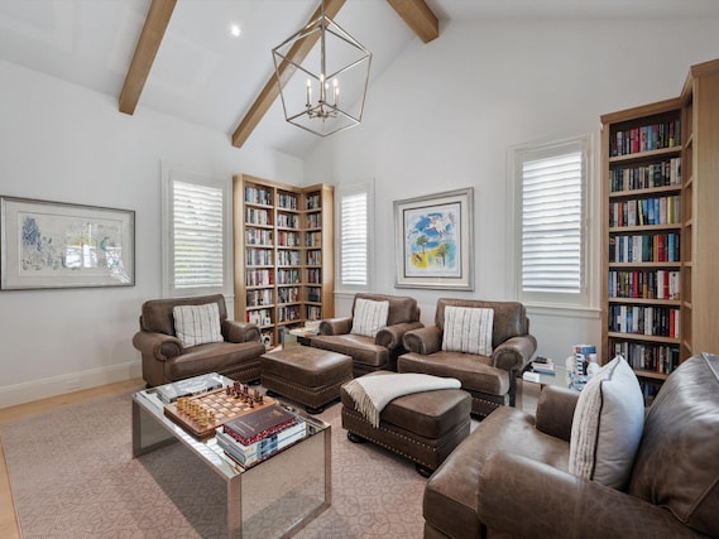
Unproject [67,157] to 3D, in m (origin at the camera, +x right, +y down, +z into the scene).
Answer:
(-2.88, -1.11, 3.25)

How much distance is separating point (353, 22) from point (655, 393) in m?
4.53

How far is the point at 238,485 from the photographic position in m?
1.41

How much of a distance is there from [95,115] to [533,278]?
479 cm

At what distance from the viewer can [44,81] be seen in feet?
10.2

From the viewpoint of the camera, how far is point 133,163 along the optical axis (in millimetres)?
3711

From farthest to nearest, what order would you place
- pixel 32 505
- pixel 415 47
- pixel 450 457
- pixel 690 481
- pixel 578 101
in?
pixel 415 47, pixel 578 101, pixel 32 505, pixel 450 457, pixel 690 481

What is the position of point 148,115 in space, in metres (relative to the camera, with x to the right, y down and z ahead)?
(-2.43, -1.77, 3.82)

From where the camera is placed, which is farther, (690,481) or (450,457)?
(450,457)

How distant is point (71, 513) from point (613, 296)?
12.8 feet

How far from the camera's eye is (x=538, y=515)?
104cm

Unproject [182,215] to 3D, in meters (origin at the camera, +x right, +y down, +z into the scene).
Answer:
(-2.18, -0.67, 4.11)

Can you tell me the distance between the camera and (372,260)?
4731mm

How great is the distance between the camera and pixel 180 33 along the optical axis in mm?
3199

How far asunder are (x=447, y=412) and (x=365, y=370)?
4.77ft

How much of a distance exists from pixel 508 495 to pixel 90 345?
158 inches

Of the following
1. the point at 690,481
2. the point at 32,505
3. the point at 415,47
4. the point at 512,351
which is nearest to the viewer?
the point at 690,481

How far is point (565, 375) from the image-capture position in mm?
2718

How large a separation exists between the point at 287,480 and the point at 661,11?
4341 mm

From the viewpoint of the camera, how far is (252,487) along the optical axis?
1777mm

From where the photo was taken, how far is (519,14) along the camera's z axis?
3.41 meters

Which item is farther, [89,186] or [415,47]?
[415,47]

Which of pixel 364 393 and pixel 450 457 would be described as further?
pixel 364 393
